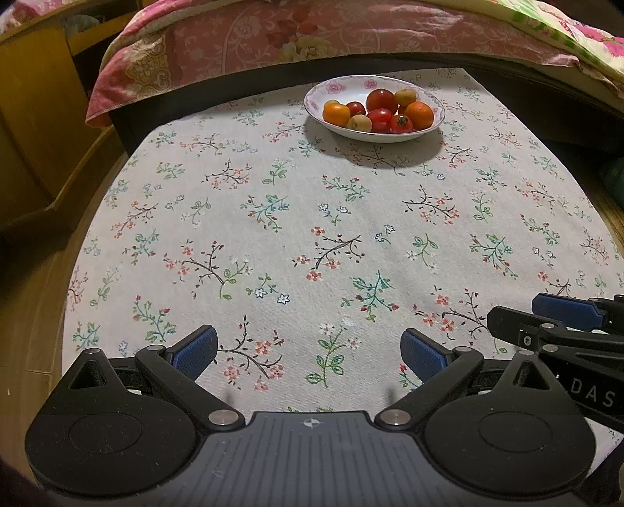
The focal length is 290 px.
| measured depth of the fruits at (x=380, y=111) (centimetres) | 30.9 |
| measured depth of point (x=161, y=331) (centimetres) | 20.7 |
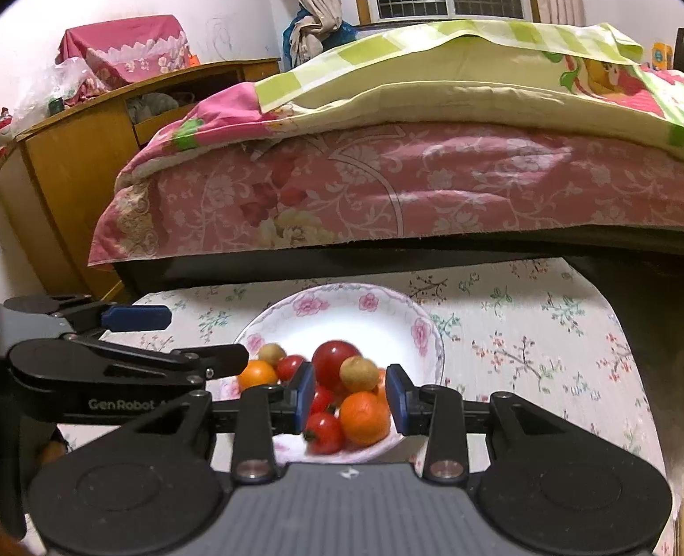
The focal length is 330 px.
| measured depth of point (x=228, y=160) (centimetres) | 34.5 |
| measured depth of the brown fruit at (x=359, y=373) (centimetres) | 21.3 |
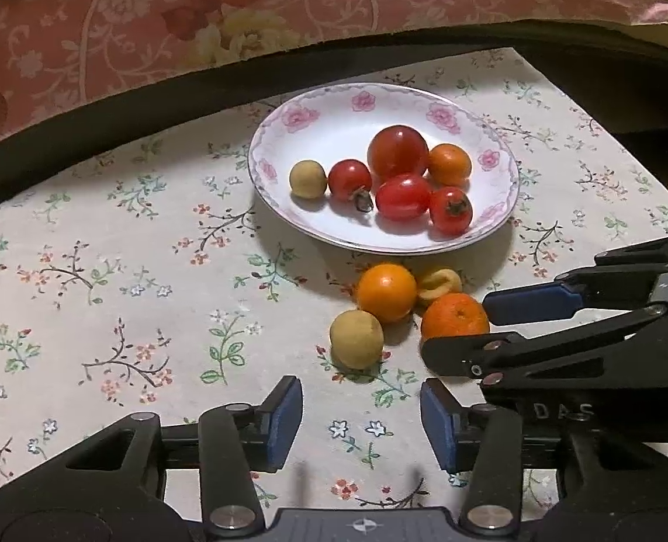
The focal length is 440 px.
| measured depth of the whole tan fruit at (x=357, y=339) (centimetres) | 21.1 |
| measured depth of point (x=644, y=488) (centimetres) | 5.3 |
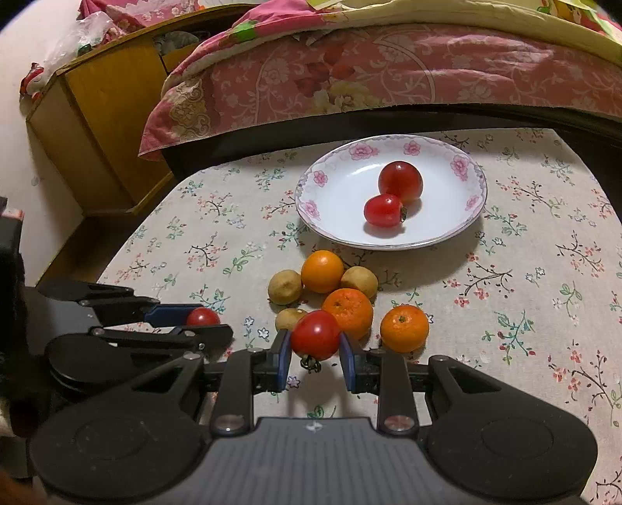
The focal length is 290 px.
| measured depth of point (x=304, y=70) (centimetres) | 31.3 |
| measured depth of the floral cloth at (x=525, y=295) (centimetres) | 18.0 |
